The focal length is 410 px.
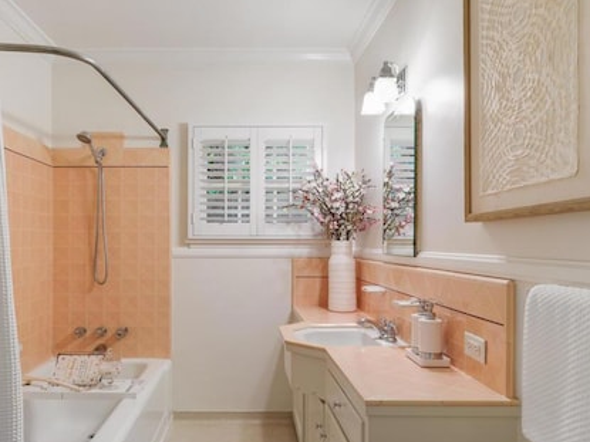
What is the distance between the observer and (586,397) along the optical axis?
2.70 feet

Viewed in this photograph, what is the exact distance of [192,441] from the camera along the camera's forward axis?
2537 mm

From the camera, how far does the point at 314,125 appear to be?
2.95 meters

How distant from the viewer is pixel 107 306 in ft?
9.05

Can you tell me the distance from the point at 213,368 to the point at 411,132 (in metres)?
2.02

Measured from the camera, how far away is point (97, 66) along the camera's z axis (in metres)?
1.92

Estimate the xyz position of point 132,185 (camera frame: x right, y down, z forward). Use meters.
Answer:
(-1.12, -0.24, 2.82)

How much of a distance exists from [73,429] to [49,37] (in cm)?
240

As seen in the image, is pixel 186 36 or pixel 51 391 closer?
pixel 51 391

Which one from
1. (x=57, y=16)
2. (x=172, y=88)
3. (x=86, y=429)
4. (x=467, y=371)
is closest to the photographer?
(x=467, y=371)

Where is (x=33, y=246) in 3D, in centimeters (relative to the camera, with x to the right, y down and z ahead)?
(-162, 16, 247)

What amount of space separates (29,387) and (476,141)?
7.91 ft

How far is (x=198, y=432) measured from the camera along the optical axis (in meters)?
2.65

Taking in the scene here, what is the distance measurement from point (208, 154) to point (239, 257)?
76 centimetres

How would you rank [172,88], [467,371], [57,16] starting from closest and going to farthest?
[467,371]
[57,16]
[172,88]

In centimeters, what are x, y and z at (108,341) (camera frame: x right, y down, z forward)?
(-128, 83, 274)

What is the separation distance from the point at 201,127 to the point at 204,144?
0.39ft

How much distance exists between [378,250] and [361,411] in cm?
131

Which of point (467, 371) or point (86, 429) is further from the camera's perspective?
point (86, 429)

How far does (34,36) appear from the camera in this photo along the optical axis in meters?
2.56

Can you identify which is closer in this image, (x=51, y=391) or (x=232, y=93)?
(x=51, y=391)

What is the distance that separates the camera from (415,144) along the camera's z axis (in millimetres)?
1913

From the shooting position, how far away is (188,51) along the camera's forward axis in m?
2.89
